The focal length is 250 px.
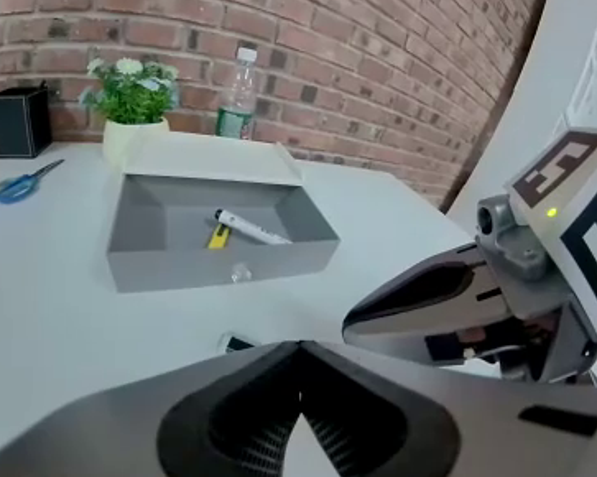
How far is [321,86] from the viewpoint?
0.56m

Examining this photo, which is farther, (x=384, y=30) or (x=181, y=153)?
(x=384, y=30)

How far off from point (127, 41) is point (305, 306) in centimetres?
55.6

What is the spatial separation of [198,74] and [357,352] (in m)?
0.56

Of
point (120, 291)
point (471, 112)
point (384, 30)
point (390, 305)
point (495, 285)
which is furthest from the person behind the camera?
point (471, 112)

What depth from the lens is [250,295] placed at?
0.862ft

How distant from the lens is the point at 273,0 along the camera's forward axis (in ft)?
1.25

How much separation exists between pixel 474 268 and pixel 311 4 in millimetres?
604

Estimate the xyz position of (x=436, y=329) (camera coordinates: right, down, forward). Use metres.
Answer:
(0.072, 0.049, 0.119)

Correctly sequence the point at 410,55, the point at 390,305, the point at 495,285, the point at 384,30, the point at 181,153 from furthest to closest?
the point at 410,55
the point at 384,30
the point at 181,153
the point at 390,305
the point at 495,285

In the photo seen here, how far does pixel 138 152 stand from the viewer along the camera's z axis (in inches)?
10.88

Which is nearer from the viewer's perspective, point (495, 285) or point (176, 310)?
point (495, 285)

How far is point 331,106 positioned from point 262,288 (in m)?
0.54

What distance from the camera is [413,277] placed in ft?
0.57

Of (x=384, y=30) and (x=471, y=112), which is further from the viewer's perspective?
(x=471, y=112)

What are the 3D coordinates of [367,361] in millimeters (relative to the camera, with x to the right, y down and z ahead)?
(27, 48, 92)

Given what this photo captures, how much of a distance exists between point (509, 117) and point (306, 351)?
1.31 metres

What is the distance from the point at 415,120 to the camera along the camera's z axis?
2.508 feet

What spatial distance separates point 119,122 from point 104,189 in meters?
0.13

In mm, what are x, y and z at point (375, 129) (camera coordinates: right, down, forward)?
(246, -341, 719)

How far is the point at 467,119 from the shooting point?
874 millimetres

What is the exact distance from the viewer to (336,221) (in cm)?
44.3

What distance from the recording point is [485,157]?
95.6 cm
